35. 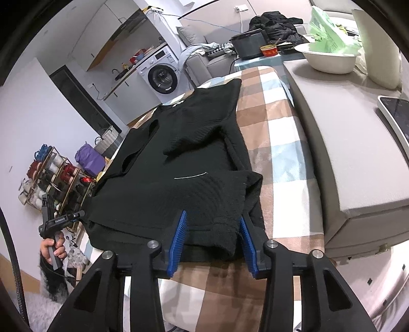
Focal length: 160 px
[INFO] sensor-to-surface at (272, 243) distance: 7.7 cm
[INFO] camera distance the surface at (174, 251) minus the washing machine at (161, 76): -184.7 cm
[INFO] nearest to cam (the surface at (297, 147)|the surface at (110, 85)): the surface at (297, 147)
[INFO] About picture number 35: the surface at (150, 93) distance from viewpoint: 223.7 cm
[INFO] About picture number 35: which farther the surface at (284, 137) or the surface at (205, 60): the surface at (205, 60)
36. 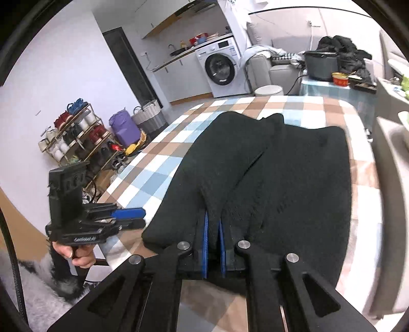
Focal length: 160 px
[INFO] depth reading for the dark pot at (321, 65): 66.6 cm
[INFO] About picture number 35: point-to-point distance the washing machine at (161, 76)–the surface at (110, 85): 152.2 cm
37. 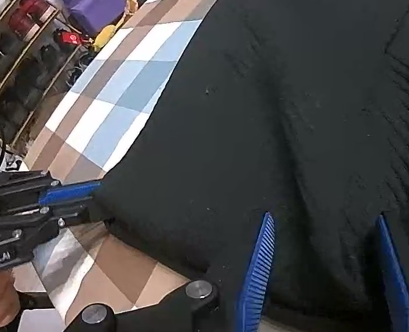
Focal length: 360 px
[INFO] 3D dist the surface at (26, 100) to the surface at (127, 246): 174.5 cm
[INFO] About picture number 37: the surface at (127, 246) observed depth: 25.6 cm
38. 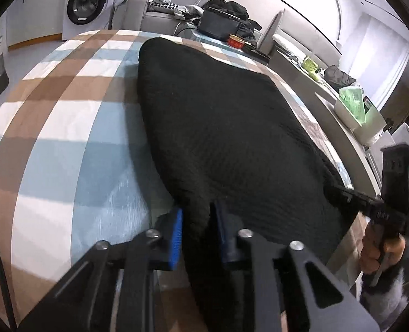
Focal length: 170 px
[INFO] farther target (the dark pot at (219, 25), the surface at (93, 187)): the dark pot at (219, 25)
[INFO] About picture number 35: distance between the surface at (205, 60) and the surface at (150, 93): 121.0 cm
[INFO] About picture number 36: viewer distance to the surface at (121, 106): 176.8 cm
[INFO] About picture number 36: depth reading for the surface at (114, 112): 170.0 cm
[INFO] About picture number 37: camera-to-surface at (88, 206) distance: 25.5 cm
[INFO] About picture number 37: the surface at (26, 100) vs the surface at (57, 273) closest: the surface at (57, 273)
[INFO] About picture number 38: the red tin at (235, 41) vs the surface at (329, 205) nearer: the surface at (329, 205)
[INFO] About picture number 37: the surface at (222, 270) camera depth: 9.5 cm
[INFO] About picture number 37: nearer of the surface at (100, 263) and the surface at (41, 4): the surface at (100, 263)
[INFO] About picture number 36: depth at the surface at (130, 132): 164.4 cm
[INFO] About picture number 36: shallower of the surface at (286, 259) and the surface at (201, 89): the surface at (286, 259)
